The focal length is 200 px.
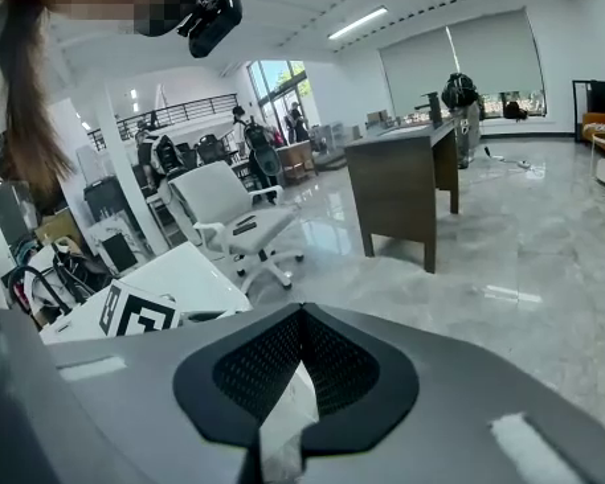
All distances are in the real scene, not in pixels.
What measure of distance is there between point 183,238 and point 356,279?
2537 millimetres

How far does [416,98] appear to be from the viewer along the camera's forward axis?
10.733 feet

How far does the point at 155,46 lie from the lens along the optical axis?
5.231ft

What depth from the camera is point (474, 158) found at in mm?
2220

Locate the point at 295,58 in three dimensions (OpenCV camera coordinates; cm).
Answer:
(-16.2, -383.0, 314.8)

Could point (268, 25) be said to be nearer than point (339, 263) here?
No

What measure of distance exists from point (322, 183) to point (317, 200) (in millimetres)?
825

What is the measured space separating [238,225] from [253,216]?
13.0 cm

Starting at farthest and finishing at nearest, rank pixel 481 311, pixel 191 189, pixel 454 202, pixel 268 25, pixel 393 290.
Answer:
1. pixel 268 25
2. pixel 454 202
3. pixel 191 189
4. pixel 393 290
5. pixel 481 311

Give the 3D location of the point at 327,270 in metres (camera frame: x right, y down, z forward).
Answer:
(0.167, 0.192, 1.343)

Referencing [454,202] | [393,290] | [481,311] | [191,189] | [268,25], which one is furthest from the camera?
[268,25]

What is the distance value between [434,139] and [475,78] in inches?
164.95

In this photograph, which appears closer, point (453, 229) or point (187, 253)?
point (187, 253)

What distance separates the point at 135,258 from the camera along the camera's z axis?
201.0 cm

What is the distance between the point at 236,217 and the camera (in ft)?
4.63

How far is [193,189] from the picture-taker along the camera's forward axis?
1150 millimetres

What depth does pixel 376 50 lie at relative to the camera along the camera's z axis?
3.04 meters

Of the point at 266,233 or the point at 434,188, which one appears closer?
the point at 434,188

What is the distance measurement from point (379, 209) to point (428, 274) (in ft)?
1.51

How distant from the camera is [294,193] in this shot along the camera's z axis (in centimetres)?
323.1

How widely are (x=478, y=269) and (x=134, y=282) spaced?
1677mm

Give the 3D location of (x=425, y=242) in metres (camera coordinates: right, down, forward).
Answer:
(0.634, 0.020, 0.942)

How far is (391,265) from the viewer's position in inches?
46.67
